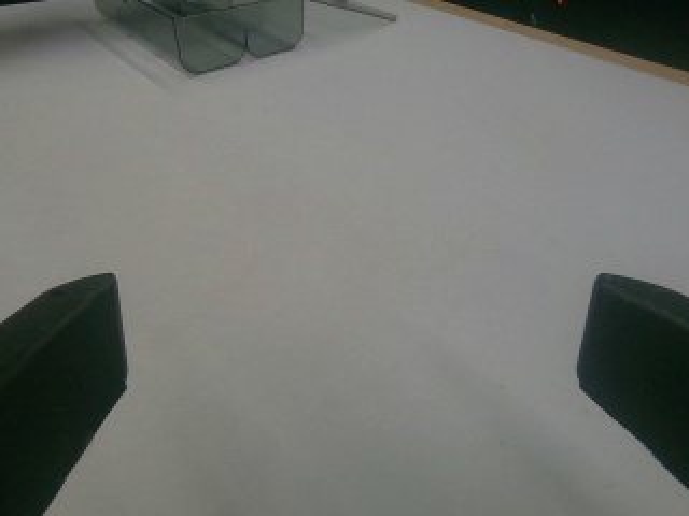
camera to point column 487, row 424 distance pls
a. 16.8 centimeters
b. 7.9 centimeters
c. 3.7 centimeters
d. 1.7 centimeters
a.

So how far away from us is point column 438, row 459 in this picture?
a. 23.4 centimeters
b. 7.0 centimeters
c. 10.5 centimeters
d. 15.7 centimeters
d.

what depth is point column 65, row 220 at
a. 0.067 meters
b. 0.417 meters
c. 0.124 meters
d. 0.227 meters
d.

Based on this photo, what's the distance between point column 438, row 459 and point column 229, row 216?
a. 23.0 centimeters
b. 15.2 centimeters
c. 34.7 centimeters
b.

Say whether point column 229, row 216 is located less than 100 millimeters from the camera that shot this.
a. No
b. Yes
a.

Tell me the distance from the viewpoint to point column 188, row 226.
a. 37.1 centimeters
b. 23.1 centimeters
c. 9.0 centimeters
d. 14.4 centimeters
b.

